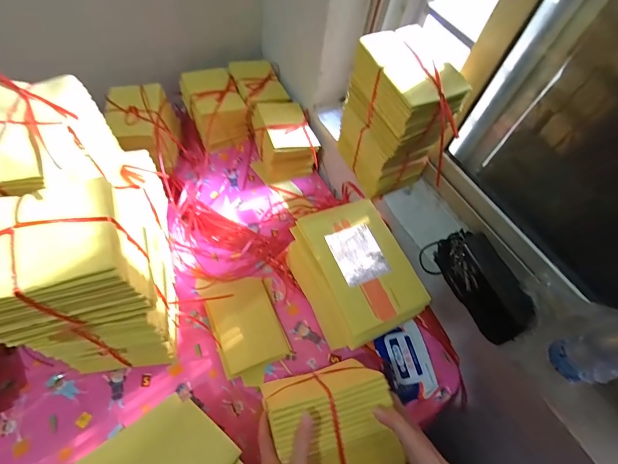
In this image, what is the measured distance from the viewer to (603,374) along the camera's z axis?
0.455 meters

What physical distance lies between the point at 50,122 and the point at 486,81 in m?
0.653

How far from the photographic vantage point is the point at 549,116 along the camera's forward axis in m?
1.109

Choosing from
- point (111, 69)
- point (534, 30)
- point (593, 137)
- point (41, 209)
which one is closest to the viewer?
point (41, 209)

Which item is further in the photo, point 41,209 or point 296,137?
point 296,137

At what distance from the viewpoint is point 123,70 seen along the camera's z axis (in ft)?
2.617

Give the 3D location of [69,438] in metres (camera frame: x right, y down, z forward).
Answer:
(-0.395, 0.341, 0.561)

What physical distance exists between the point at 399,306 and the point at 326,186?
42.4cm

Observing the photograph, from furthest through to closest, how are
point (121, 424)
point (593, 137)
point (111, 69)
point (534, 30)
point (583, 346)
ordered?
1. point (593, 137)
2. point (111, 69)
3. point (121, 424)
4. point (534, 30)
5. point (583, 346)

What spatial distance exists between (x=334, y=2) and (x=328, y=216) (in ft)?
1.403

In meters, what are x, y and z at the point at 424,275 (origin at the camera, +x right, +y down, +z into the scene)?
(0.232, 0.087, 0.684)

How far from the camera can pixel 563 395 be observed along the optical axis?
1.766 feet

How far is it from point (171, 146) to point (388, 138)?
1.679ft

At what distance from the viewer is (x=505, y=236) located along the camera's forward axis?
62.9cm

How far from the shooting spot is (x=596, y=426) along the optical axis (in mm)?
523

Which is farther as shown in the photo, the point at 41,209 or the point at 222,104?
the point at 222,104

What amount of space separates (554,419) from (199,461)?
0.550 m

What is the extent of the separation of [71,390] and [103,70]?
67.8cm

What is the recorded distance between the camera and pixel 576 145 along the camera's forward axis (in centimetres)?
101.2

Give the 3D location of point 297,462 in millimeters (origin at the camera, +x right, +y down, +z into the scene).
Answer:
(-14, 262, 388)

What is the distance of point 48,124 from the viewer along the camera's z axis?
0.393 meters

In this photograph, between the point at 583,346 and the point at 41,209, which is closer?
the point at 41,209

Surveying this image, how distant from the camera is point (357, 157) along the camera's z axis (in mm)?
721
